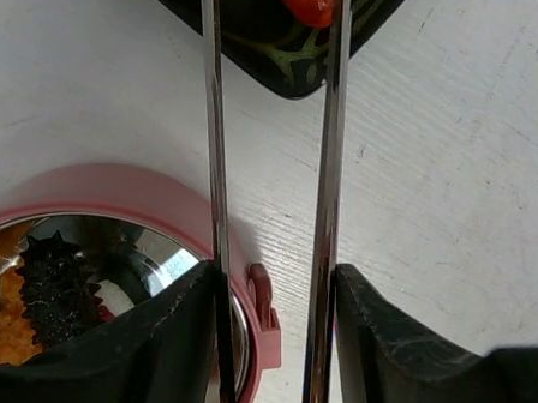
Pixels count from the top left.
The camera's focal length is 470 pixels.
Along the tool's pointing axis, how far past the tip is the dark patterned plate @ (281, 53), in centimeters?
10.6 cm

